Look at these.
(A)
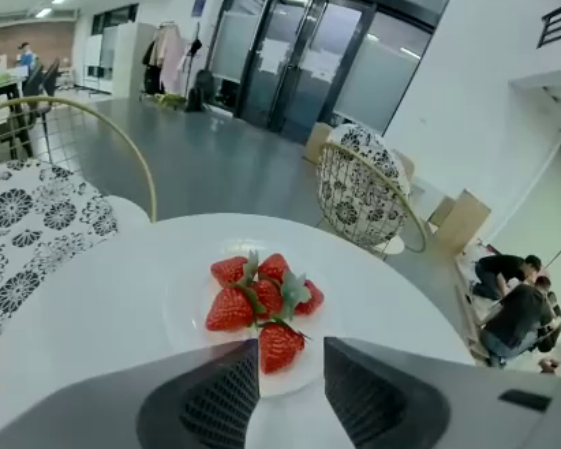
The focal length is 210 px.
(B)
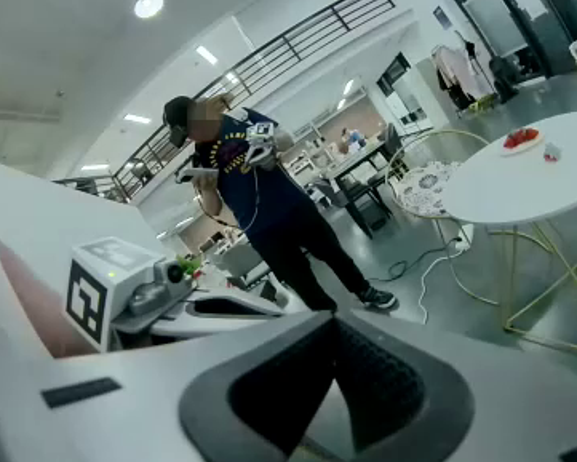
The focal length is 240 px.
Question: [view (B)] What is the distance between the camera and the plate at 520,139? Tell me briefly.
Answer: Looks like 0.43 m.

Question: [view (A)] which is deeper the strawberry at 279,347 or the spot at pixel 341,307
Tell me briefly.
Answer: Looks like the spot at pixel 341,307.

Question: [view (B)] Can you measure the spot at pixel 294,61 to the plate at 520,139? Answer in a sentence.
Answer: I get 5.11 m.

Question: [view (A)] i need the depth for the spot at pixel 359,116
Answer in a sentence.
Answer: It's roughly 2.92 m from the lens.

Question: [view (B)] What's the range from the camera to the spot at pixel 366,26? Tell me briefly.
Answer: Estimated at 3.75 m.

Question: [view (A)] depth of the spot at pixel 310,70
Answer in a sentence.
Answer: That's 2.91 m.

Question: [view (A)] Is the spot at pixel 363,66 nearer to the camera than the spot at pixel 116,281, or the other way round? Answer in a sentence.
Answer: The spot at pixel 116,281 is nearer.

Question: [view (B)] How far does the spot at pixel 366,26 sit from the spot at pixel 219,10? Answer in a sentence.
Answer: I get 3.10 m.

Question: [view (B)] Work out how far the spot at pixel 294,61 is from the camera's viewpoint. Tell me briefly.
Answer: Depth: 4.33 m.

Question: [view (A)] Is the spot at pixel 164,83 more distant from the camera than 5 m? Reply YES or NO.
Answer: NO

